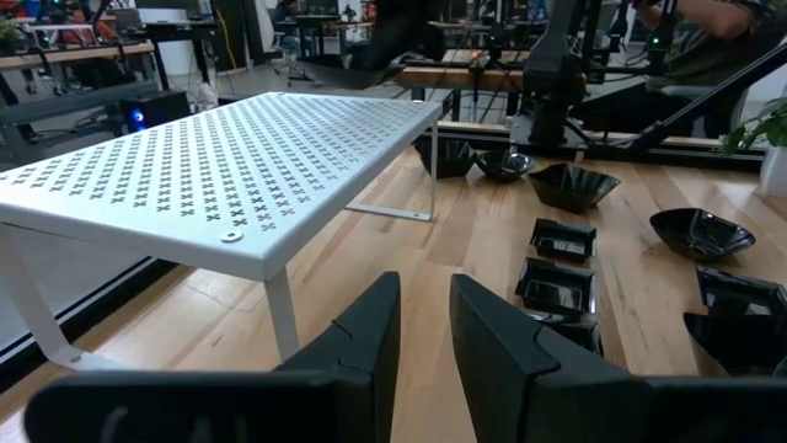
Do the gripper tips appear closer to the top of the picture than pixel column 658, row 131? No
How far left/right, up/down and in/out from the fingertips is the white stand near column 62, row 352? Left 0.258 m, down 0.133 m, forward 0.144 m
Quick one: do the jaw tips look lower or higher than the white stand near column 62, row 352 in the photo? Higher
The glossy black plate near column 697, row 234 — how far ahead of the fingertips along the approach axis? Approx. 0.295 m
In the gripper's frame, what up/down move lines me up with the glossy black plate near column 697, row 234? Down 0.096 m
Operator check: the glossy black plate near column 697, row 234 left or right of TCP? Right
